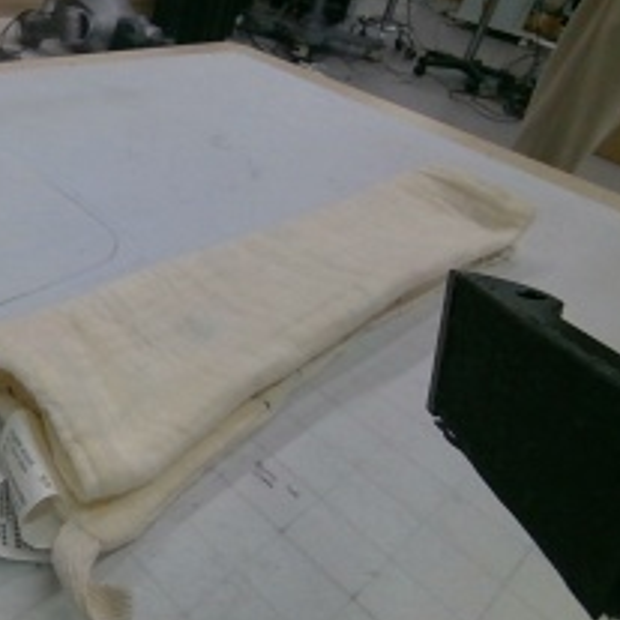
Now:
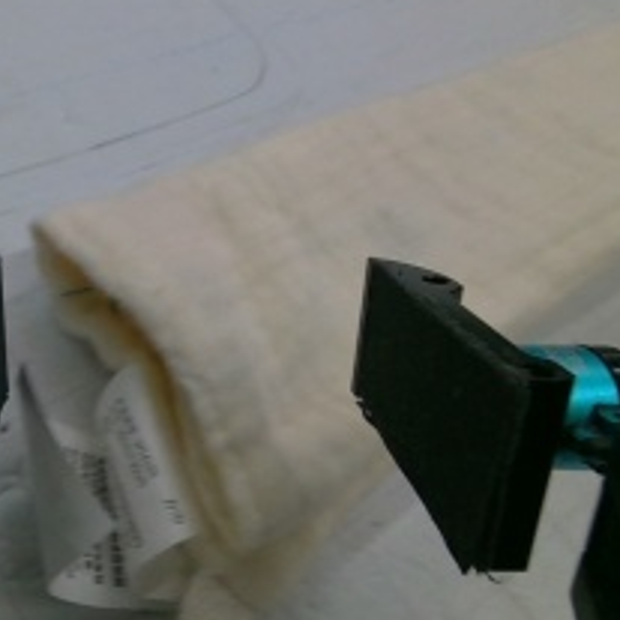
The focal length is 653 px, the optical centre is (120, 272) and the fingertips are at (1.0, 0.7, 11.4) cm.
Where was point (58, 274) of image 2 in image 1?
out of view
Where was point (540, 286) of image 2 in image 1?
[288, 347]
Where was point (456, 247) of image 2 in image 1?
[234, 332]
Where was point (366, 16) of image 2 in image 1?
[190, 207]
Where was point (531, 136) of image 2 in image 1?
[291, 266]
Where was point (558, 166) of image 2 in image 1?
[309, 281]
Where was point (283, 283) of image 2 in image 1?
[118, 362]
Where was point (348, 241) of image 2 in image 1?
[164, 336]
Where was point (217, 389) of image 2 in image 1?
[66, 408]
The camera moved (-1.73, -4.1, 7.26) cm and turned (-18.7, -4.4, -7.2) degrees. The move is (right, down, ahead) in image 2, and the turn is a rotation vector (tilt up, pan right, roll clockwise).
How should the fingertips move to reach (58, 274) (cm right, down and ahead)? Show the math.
Match in image 1: out of view, so can't triangulate
Depth ~ 12.6 cm
Right of the camera = (x - centre x) * depth / focal length = (58 - 120) * 12.6 / 653 = -1.2 cm
Down from the camera = (y - centre y) * depth / focal length = (274 - 272) * 12.6 / 653 = 0.0 cm
Offset = (right, down, depth) - fingertips = (-1.2, 0.0, 12.6) - (1.0, 0.7, 11.4) = (-2.2, -0.7, 1.2) cm
Between the fingers? maybe
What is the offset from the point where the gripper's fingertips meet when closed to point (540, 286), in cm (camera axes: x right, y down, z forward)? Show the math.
Match in image 1: (288, 347)
Lens distortion: small
With the camera's turn undone = (288, 347) rotated by (18.7, 4.4, 7.2) degrees = (348, 156)
Shift in x = 348 - 540 = -192 px
Pixels from centre = 348 - 120 = 228 px
Depth = (focal length * move right - pixels from centre * move ahead) / shift = (653 * (-1.73) - 228 * 7.26) / (-192) = (-1129.69 - 1655.28) / (-192) = -2784.97 / (-192) = 14.5 cm
Right of the camera = (x - centre x) * depth / focal length = (540 - 120) * 14.5 / 653 = 9.3 cm
Down from the camera = (y - centre y) * depth / focal length = (286 - 272) * 14.5 / 653 = 0.3 cm
Offset = (right, down, depth) - fingertips = (9.3, 0.3, 14.5) - (1.0, 0.7, 11.4) = (8.3, -0.4, 3.1) cm
Between the fingers? no
